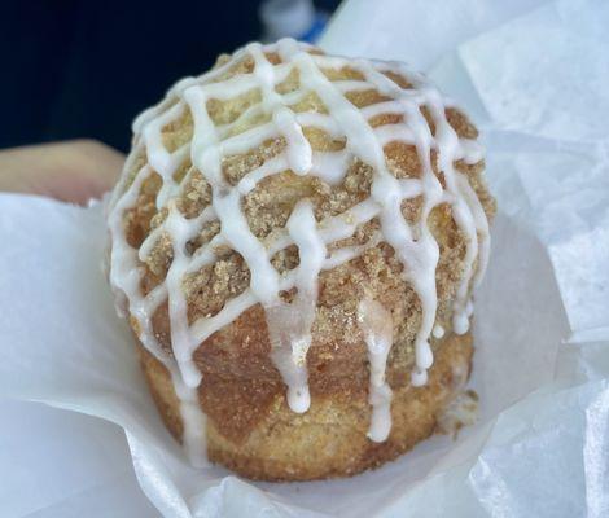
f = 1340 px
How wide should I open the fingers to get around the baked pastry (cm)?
9.0
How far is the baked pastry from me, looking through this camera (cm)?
26.6
